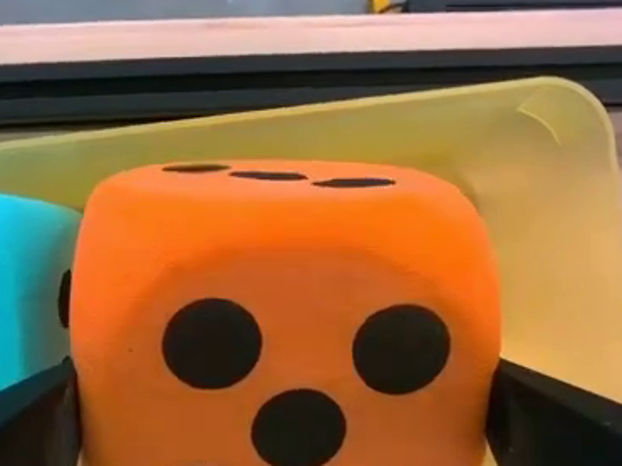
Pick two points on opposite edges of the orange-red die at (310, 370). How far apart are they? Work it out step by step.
Physical size: about 7.1 cm
Edge pixels: (79, 370), (493, 370)
Apparent size = 493 - 79 = 414 px
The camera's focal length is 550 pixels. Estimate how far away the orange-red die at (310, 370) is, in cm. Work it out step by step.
Distance from the camera = focal length * physical size / apparent size = 550 * 7.1 / 414 = 9.4 cm
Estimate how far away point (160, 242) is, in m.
0.087
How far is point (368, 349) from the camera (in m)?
0.091
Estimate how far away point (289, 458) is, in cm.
9.4
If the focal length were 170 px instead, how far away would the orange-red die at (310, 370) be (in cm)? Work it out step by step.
Distance from the camera = focal length * physical size / apparent size = 170 * 7.1 / 414 = 2.9 cm
